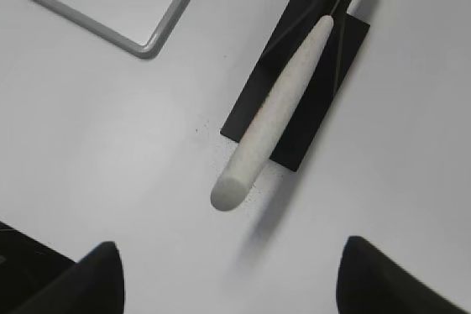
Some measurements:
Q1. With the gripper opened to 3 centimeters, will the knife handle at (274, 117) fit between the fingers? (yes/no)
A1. yes

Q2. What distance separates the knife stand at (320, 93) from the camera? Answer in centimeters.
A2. 37.8 centimeters

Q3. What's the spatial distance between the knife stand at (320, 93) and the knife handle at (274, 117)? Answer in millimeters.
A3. 165 millimeters

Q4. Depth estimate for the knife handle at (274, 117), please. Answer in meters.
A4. 0.230 meters

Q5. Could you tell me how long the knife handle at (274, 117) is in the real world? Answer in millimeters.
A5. 135 millimeters

